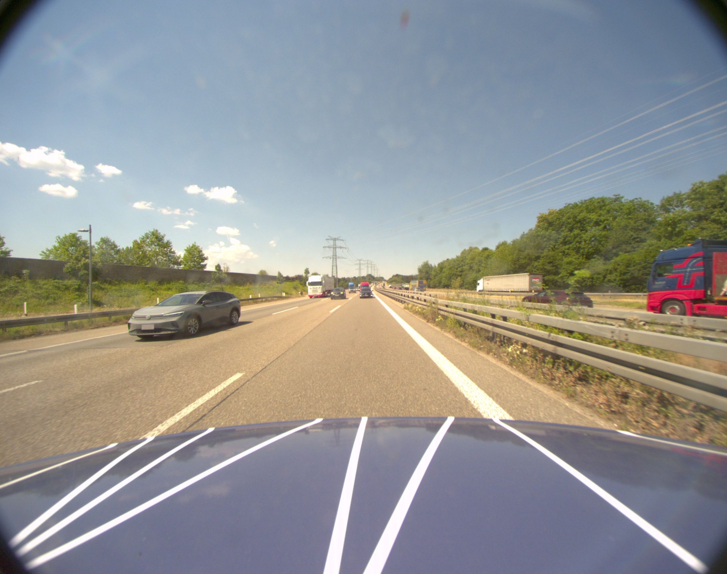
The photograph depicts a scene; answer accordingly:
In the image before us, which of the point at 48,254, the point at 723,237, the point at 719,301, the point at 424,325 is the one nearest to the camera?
the point at 424,325

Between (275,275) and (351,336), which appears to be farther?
(275,275)

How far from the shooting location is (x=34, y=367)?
20.5 ft

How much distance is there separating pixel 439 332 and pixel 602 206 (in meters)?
62.6

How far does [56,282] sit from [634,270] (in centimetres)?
7051

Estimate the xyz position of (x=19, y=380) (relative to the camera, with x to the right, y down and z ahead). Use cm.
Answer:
(-718, 187, 530)

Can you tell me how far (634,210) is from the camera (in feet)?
144

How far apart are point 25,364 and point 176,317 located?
129 inches

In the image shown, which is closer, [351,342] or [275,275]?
[351,342]

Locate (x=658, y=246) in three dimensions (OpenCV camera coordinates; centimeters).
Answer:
(4080, -603, 3549)

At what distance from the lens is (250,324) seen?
12.6 metres

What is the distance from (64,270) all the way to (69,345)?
2978cm

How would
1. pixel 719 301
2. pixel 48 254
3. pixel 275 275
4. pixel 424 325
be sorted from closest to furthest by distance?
pixel 424 325 → pixel 719 301 → pixel 48 254 → pixel 275 275

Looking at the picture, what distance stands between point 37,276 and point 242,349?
115ft

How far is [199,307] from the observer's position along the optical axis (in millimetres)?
9579

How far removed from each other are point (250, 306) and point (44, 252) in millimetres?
48120

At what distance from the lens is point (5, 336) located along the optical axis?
9572mm

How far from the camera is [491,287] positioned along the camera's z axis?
55.3 m

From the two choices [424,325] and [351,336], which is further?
[424,325]

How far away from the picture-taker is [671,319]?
533 inches

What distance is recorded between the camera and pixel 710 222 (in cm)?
3074

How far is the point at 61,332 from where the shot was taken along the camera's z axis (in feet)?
36.9

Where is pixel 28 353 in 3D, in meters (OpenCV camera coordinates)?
(-10.18, 1.94, 7.72)
